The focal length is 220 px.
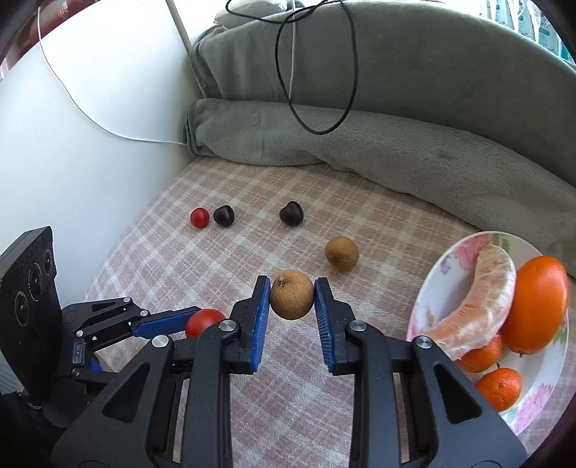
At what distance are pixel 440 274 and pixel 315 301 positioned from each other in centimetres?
9.5

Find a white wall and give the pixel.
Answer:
[90,143]

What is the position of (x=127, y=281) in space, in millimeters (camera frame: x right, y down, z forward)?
(-221, 74, 236)

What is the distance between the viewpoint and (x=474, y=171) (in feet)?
0.481

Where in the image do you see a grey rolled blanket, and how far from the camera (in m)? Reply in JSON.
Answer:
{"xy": [360, 151], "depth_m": 0.208}

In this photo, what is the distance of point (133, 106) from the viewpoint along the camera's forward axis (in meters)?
0.256

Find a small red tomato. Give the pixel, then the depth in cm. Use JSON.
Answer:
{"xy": [200, 217], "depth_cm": 25.1}

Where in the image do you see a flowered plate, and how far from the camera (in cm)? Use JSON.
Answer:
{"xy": [432, 288], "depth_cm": 12.6}

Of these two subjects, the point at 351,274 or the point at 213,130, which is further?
the point at 213,130

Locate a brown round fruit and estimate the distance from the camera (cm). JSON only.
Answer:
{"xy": [292, 295], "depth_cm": 11.2}

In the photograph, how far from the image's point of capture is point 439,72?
0.131m

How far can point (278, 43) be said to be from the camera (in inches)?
7.24

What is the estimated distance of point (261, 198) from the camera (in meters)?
0.265

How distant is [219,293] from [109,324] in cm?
11.1

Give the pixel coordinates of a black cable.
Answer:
[355, 72]

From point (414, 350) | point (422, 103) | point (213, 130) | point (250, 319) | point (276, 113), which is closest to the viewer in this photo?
point (414, 350)

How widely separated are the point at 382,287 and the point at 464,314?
7.8 centimetres

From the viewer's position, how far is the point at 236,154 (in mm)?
316

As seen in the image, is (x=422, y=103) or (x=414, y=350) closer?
(x=414, y=350)

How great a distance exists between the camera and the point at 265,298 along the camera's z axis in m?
0.105

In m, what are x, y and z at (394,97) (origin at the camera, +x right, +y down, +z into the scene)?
(0.110, -0.135, 0.183)

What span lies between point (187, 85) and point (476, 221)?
47.8 cm

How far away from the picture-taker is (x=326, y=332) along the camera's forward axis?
3.08 inches
